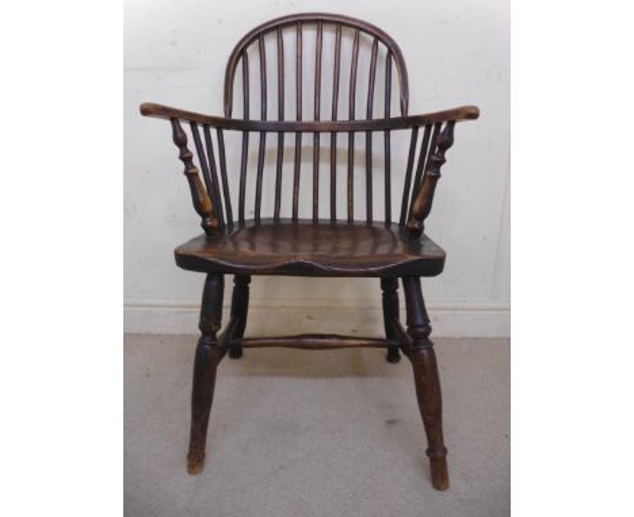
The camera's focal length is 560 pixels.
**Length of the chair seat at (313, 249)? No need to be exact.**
about 44 centimeters

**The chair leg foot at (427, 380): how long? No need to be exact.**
about 37 centimeters

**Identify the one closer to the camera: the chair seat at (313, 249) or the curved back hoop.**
the chair seat

